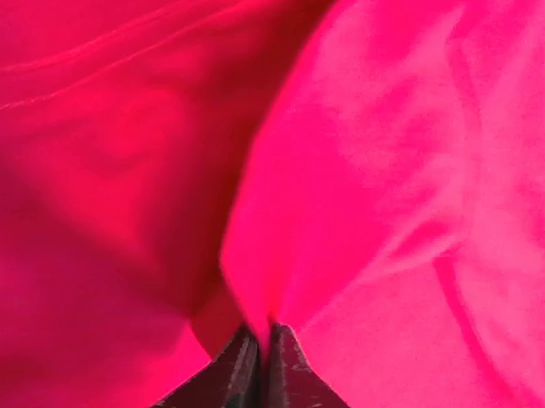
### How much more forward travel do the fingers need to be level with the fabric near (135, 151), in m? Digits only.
0.05

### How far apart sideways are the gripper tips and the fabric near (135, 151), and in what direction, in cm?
left: 4

